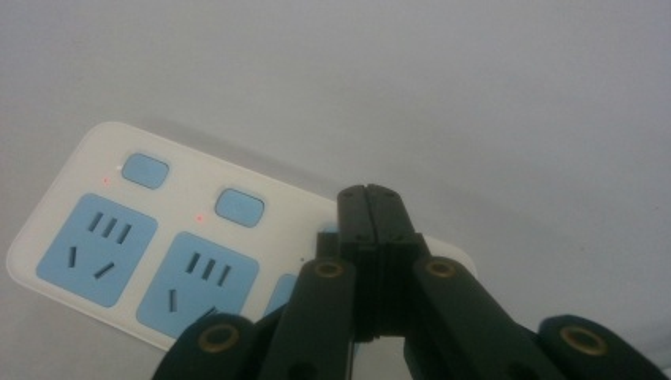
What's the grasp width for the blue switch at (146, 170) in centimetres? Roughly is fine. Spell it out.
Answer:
One centimetre.
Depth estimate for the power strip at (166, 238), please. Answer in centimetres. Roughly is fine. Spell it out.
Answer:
Thirteen centimetres.
